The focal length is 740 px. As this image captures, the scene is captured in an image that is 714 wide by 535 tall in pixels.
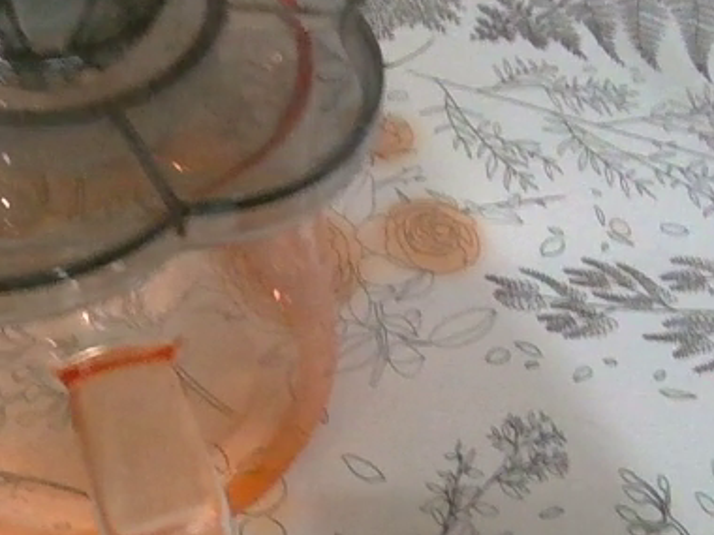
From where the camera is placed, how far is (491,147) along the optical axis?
23.4 centimetres

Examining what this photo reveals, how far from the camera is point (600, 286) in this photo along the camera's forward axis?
0.21 m

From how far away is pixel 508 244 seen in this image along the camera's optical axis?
0.692 feet

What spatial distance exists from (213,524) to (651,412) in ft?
0.44

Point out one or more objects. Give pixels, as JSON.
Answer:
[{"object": "orange glass carafe", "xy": [42, 419]}]

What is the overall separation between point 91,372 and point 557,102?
0.20m

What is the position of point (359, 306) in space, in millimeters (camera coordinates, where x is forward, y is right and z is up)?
(189, 0, -10)

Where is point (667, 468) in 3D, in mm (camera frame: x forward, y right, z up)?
(176, 72, -47)

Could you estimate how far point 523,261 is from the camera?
0.683 feet

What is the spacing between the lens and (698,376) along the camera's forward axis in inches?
7.65

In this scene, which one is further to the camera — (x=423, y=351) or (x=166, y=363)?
(x=423, y=351)

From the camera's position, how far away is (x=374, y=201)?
0.21 meters

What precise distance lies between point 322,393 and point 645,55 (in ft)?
0.60

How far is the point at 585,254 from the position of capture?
21.4 centimetres

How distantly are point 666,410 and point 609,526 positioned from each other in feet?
0.12

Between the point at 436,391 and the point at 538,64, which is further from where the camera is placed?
the point at 538,64

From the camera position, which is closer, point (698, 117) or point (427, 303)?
point (427, 303)

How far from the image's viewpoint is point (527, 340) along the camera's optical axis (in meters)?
0.19
